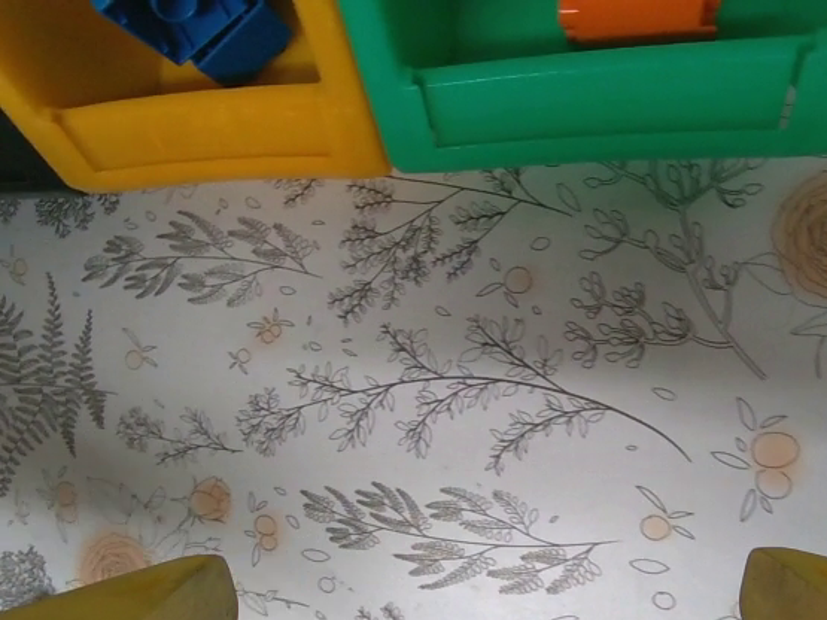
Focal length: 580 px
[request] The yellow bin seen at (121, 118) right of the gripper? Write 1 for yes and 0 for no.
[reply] 0
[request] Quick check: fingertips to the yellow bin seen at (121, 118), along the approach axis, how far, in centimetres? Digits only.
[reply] 12.3
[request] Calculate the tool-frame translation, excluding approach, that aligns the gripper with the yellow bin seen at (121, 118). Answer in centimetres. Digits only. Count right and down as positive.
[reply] -11.1, -6.3
